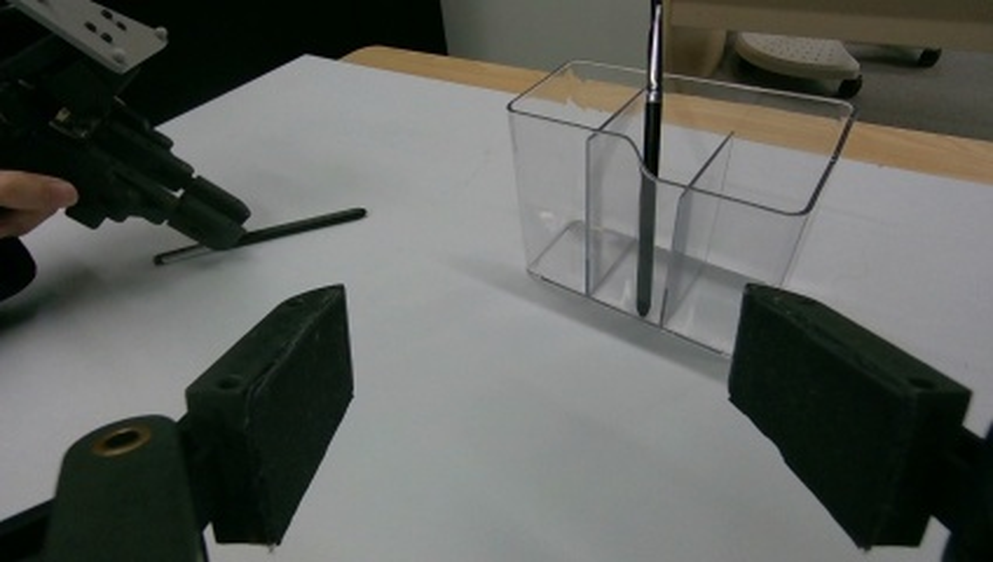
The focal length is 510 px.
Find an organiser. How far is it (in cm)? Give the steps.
Location: (752, 139)
Edge pixels: (512, 117), (800, 235)
Span in pixels = √((800 − 512)² + (235 − 117)²) = 311 px
Physical span ≈ 12.4 cm
Distance = focal length × physical span / span in pixels = 510 × 12.4 / 311 = 20.3 cm
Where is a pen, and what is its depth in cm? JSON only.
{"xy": [652, 90], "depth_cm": 22.8}
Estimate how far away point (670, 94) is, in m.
0.23
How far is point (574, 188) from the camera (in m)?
0.23
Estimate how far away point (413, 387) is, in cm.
24.5
